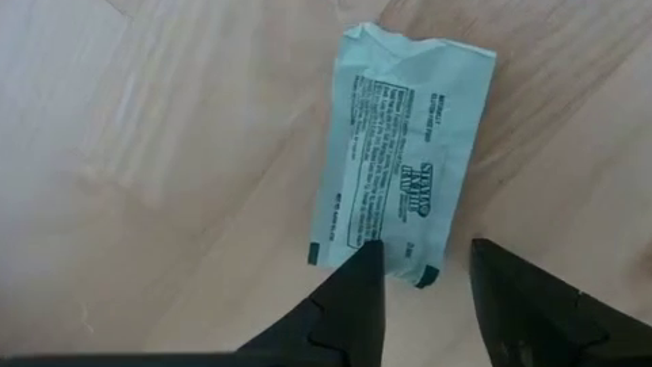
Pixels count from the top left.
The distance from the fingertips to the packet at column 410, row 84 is 1.7 in.
